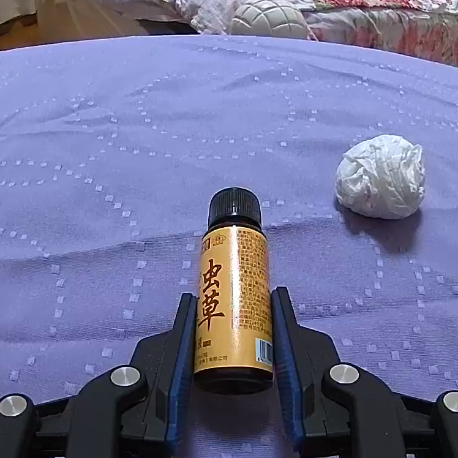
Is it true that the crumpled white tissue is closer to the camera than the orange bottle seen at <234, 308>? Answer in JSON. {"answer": "no"}
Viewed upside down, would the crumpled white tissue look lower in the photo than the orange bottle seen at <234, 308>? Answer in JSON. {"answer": "yes"}
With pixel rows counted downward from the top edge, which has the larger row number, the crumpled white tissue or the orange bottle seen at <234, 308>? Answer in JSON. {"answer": "the orange bottle"}
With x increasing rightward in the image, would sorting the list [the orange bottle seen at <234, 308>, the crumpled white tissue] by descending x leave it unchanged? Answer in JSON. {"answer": "no"}
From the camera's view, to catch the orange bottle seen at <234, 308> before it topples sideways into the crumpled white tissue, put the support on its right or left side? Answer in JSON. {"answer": "right"}
